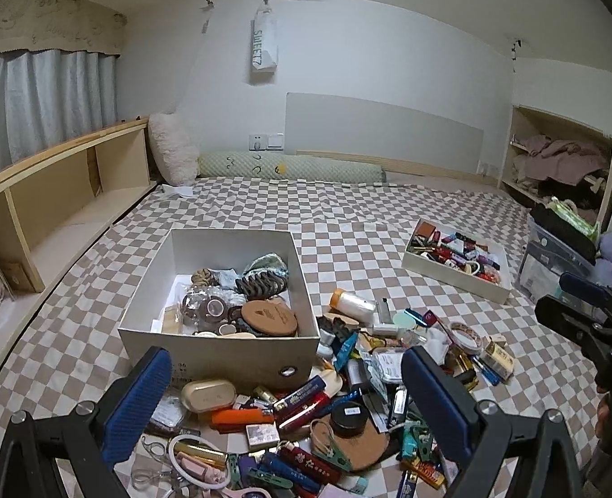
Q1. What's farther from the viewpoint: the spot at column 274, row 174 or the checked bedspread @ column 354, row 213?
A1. the spot at column 274, row 174

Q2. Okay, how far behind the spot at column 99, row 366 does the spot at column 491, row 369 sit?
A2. 67 millimeters

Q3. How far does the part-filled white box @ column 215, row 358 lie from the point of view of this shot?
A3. 315 millimeters

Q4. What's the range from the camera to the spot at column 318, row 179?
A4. 1271 millimeters

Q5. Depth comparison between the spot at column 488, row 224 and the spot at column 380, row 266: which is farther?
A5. the spot at column 488, row 224

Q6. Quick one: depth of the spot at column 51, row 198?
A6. 631 millimeters

